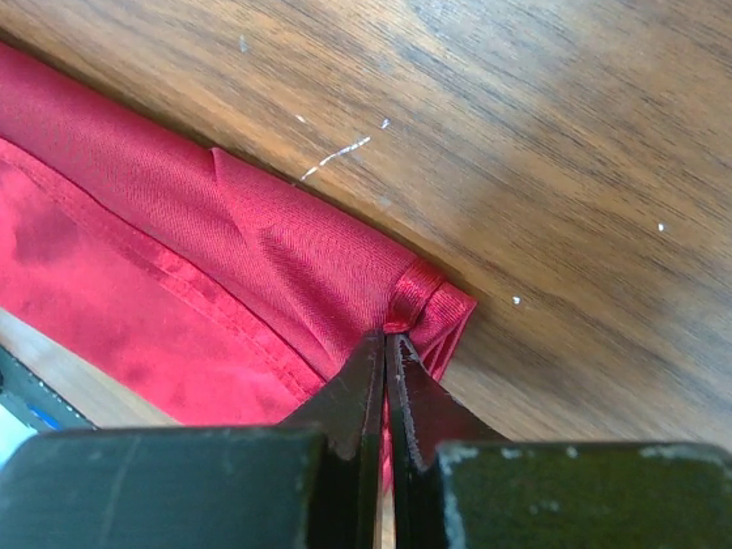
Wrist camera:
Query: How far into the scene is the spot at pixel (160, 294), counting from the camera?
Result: Roughly 21.4 cm
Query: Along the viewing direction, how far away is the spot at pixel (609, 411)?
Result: Roughly 12.6 cm
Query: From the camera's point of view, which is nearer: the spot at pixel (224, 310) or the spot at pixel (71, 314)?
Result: The spot at pixel (224, 310)
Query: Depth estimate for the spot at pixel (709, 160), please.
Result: Roughly 8.6 cm
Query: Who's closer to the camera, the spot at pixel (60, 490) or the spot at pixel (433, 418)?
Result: The spot at pixel (60, 490)
